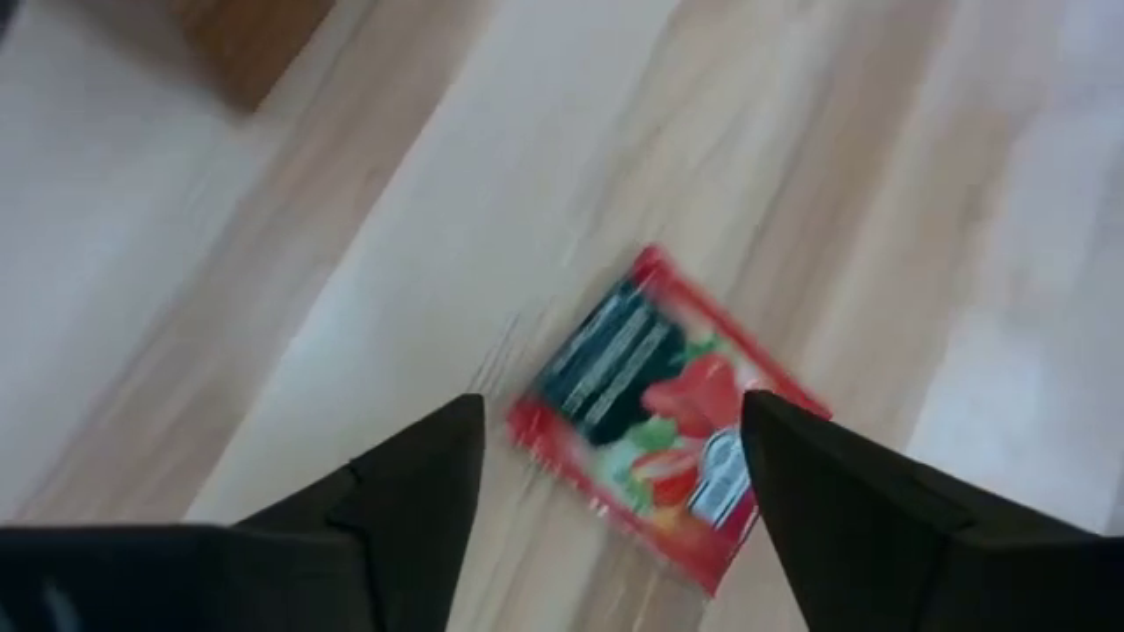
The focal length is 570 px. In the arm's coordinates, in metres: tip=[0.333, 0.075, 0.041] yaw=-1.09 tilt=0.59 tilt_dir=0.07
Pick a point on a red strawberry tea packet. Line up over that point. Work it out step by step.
Red strawberry tea packet: pixel (626, 415)
Spot straight below the gripper: (562, 423)
Error right in the picture ≈ 0.018 m
Error up in the picture ≈ 0.002 m
Picture right, in the arm's axes = (cos(yaw), sin(yaw)) = (cos(-1.09), sin(-1.09)) = (0.462, -0.887)
Picture up, in the arm's axes = (-sin(yaw), cos(yaw)) = (0.887, 0.462)
Move = error right * picture right + error up * picture up = 0.018 * (0.462, -0.887) + 0.002 * (0.887, 0.462) = (0.010, -0.015) m
Target = tip + move = (0.333, 0.075) + (0.010, -0.015) = (0.343, 0.060) m
Distance to move = sqrt(0.010^2 + (-0.015)^2) = 0.018 m
Lined up before moving (within 0.02 m)? 0.018 < 0.02, so yes
